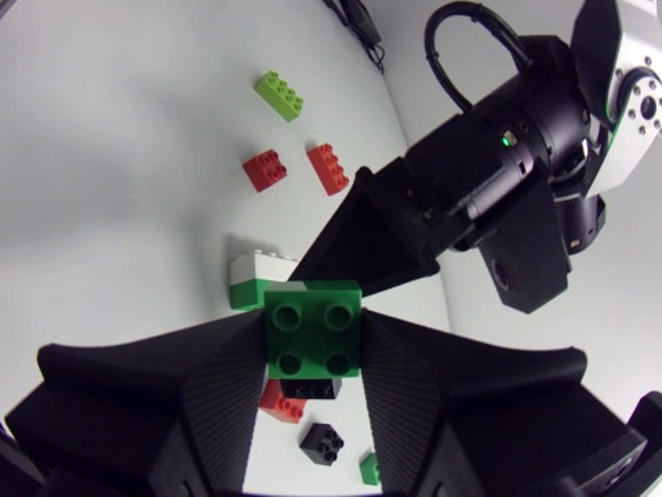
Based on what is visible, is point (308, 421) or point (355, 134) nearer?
point (308, 421)

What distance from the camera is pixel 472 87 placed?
0.73 m

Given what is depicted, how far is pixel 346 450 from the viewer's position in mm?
292

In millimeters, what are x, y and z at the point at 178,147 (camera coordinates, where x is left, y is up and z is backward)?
(124, 82, -224)

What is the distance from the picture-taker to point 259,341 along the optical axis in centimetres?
9.3

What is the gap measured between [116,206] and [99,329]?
0.265 feet

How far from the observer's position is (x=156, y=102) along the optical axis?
212 millimetres

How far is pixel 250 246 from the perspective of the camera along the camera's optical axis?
0.27 meters

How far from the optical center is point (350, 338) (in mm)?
101

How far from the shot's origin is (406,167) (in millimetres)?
116

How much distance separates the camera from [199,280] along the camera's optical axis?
0.703 feet

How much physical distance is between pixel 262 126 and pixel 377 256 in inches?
9.91

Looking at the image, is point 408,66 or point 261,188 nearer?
point 261,188

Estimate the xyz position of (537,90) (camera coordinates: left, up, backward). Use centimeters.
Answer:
(-11.3, 8.3, -12.7)

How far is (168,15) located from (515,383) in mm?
388

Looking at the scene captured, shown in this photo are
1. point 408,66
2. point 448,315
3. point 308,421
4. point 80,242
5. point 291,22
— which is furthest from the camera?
point 408,66

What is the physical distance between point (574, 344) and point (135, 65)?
0.89 metres

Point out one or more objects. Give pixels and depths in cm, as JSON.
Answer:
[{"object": "square green plastic brick", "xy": [313, 325], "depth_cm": 10.1}]
